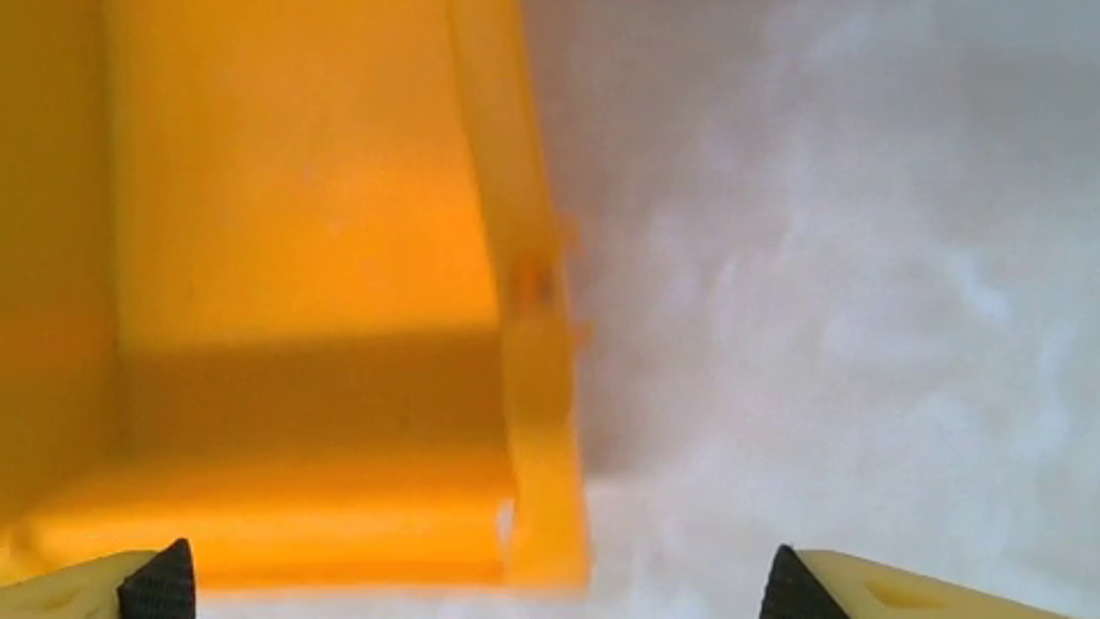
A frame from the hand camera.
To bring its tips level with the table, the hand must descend 11.1 cm.
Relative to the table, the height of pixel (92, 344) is 1.5 cm.
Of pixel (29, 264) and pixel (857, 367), pixel (29, 264) is higher.
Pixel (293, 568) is 3.8 cm above the table.
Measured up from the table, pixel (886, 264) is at 0.0 cm.
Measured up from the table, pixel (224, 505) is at 4.5 cm.
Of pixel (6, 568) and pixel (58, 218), pixel (58, 218) is lower.
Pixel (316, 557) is 3.9 cm above the table.
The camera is 20.5 cm above the table.
